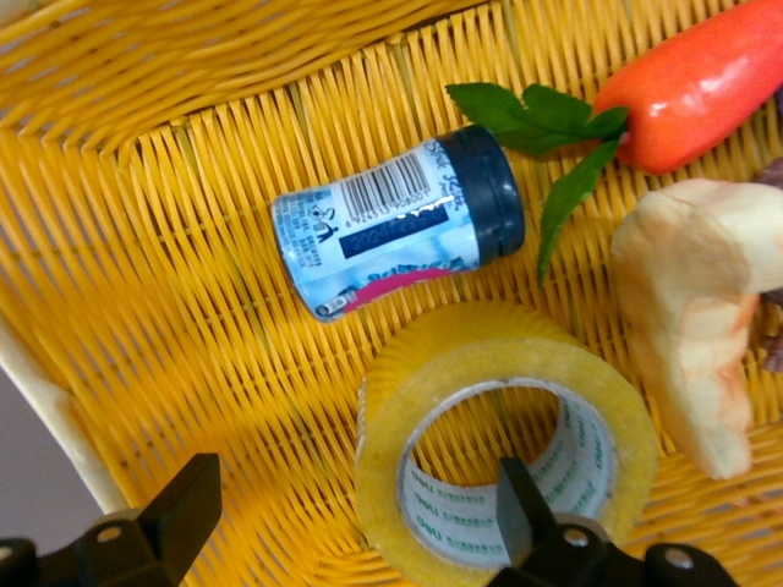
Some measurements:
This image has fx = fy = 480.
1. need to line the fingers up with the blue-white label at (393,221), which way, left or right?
From what I can see, right.
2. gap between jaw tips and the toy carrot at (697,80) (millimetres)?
170 millimetres.
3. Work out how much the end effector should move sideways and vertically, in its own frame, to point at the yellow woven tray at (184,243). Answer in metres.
The sideways and vertical offset from the gripper's axis to the yellow woven tray at (184,243) is 0.075 metres to the left and 0.077 metres up.
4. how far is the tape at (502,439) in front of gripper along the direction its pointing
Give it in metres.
0.057 metres ahead.
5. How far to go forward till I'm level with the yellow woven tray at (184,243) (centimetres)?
Around 3.8 centimetres forward.
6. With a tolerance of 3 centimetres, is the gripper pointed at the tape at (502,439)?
no
